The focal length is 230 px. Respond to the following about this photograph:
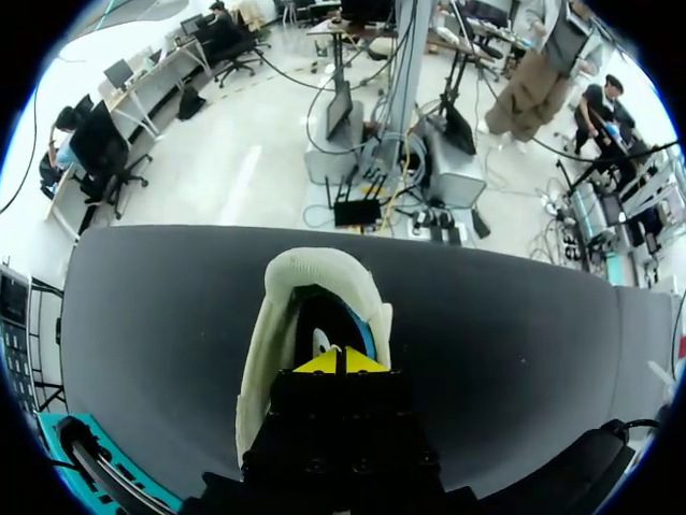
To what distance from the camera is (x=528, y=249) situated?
3.256 feet

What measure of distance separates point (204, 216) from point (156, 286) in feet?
3.767

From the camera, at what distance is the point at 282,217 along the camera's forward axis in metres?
1.095

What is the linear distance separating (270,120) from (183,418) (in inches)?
70.45

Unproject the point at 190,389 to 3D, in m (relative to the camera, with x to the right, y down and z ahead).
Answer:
(-0.161, 0.138, 0.169)

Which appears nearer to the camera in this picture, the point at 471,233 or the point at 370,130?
the point at 471,233

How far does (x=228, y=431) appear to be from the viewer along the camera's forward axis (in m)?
0.154

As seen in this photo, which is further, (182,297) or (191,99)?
(191,99)

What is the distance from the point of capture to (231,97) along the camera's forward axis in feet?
5.452

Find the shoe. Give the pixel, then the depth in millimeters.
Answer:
[276,323], 111 millimeters

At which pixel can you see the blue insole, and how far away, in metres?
(370,346), 0.105 metres

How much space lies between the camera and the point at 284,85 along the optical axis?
1644 millimetres

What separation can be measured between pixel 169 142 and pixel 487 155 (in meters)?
2.729

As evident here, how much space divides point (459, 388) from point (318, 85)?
2.213 meters

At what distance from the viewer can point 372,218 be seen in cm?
93.3

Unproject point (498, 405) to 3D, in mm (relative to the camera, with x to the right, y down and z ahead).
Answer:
(155, 146, 149)

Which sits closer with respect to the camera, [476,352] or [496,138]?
[476,352]

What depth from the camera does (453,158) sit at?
80.1cm

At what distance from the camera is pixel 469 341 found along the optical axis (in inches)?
6.98
